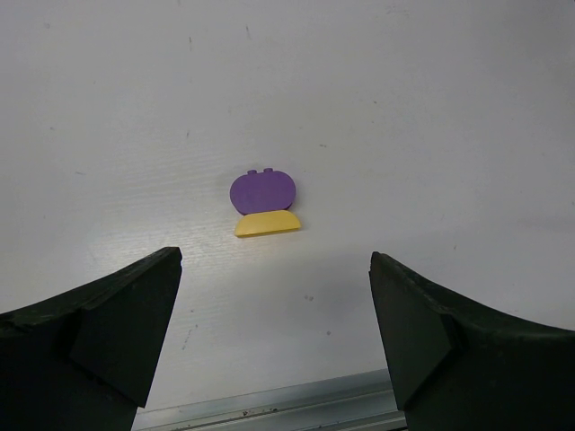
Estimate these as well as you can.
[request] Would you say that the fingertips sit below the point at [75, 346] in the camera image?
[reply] No.
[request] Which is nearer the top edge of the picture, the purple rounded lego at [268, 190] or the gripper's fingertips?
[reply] The purple rounded lego at [268, 190] is nearer the top of the picture than the gripper's fingertips.
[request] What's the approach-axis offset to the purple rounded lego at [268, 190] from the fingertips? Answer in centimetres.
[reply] I'd say 15 centimetres.
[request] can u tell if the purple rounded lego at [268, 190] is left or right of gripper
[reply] Left, I think.
